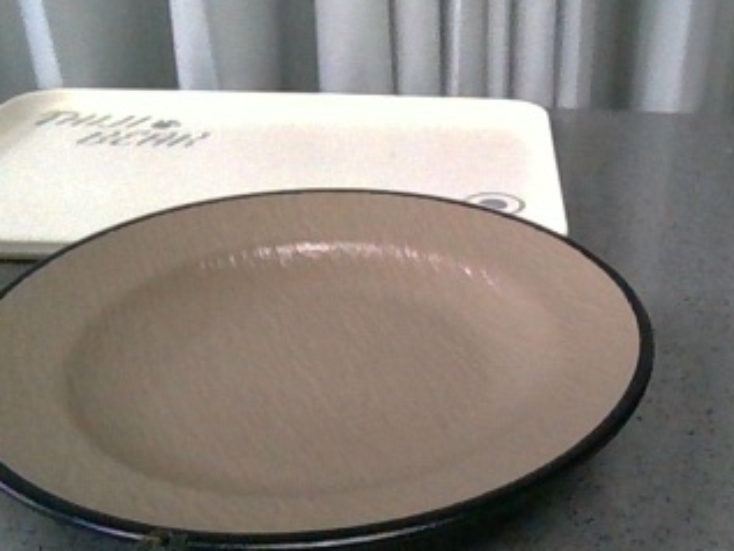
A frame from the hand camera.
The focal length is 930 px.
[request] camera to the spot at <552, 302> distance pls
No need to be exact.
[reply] 33 centimeters
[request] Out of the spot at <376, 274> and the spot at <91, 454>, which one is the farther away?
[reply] the spot at <376, 274>
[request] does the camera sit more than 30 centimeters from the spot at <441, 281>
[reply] yes
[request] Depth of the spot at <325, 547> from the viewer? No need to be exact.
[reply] 22 centimeters
